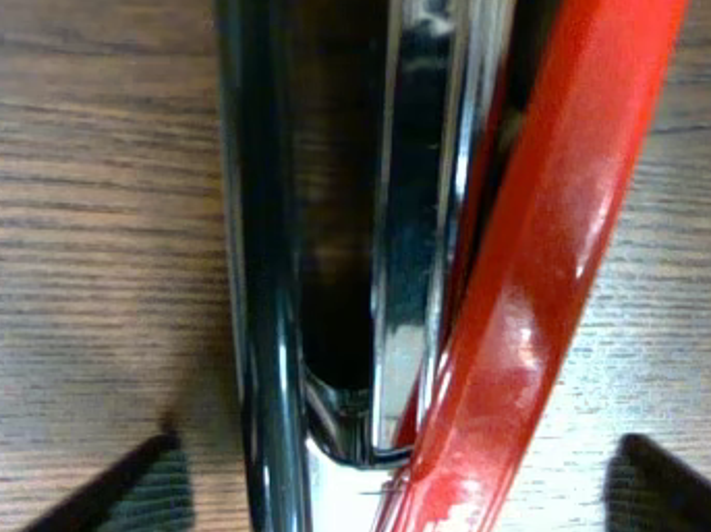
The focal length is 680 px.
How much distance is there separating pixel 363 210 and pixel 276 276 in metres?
0.02

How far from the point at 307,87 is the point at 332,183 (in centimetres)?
1.2

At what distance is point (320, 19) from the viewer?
7.1 centimetres

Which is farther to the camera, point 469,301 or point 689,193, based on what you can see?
point 689,193

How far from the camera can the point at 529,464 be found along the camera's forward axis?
0.12 meters

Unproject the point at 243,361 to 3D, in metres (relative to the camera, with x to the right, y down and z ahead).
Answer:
(-0.013, 0.011, 0.080)

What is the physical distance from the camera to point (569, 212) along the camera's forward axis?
0.06m

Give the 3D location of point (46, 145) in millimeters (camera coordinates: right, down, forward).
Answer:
(-34, -14, 77)

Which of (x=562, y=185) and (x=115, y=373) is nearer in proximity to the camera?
(x=562, y=185)

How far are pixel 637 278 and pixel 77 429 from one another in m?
0.09

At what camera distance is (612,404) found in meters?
0.12

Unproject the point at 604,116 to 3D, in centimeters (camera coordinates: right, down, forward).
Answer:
(2.2, -1.3, 5.9)

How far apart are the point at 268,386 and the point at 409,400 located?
0.02 metres

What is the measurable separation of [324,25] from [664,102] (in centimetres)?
4.5

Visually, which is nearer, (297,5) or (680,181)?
(297,5)

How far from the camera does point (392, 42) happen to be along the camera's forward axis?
6.0 centimetres

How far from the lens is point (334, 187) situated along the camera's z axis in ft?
0.27

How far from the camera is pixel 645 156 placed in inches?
3.46

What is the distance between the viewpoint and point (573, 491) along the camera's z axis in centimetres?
12.7

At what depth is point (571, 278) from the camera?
67 mm

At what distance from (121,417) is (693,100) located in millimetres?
91
